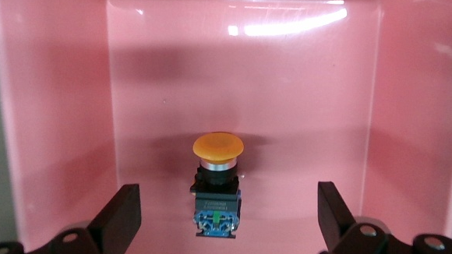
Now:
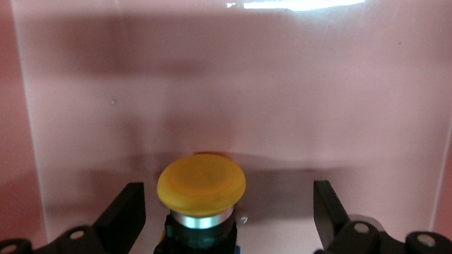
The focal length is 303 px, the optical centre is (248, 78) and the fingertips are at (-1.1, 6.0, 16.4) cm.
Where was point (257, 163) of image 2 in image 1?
[251, 138]
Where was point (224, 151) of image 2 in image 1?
[230, 131]
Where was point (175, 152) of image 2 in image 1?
[201, 132]
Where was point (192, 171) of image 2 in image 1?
[212, 141]
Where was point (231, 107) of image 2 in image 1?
[235, 103]
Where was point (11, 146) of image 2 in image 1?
[102, 125]
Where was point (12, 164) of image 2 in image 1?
[100, 136]
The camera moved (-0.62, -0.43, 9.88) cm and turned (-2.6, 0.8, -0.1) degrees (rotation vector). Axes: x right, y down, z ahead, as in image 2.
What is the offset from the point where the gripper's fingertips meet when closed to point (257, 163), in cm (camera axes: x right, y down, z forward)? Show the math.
Same point in image 1: (251, 138)
Lens distortion: small
Without the rotation = (251, 138) rotated by (2.6, -0.8, 0.1) degrees = (247, 124)
Disparity in y = 124 - 163 = -39 px
Pixels from centre = 124 - 78 = 46 px
Depth = (focal length * move down - pixels from centre * move ahead) / disparity = (303 * (-0.43) - 46 * 9.88) / (-39) = (-130.29 - 454.48) / (-39) = -584.77 / (-39) = 15.0 cm
Right of the camera = (x - centre x) * depth / focal length = (257 - 248) * 15.0 / 303 = 0.4 cm
Down from the camera = (y - centre y) * depth / focal length = (163 - 78) * 15.0 / 303 = 4.2 cm
Offset = (right, down, depth) - fingertips = (0.4, 4.2, 15.0) - (-1.1, 6.0, 16.4) = (1.5, -1.8, -1.4) cm
Between the fingers? no
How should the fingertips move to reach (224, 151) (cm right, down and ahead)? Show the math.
Same point in image 1: (230, 131)
Lens distortion: small
Without the rotation = (230, 131) rotated by (2.6, -0.8, 0.1) degrees = (226, 117)
Disparity in y = 117 - 151 = -34 px
Pixels from centre = 117 - 78 = 39 px
Depth = (focal length * move down - pixels from centre * move ahead) / disparity = (303 * (-0.43) - 39 * 9.88) / (-34) = (-130.29 - 385.32) / (-34) = -515.61 / (-34) = 15.2 cm
Right of the camera = (x - centre x) * depth / focal length = (224 - 248) * 15.2 / 303 = -1.2 cm
Down from the camera = (y - centre y) * depth / focal length = (151 - 78) * 15.2 / 303 = 3.7 cm
Offset = (right, down, depth) - fingertips = (-1.2, 3.7, 15.2) - (-1.1, 6.0, 16.4) = (-0.1, -2.3, -1.2) cm
Between the fingers? no
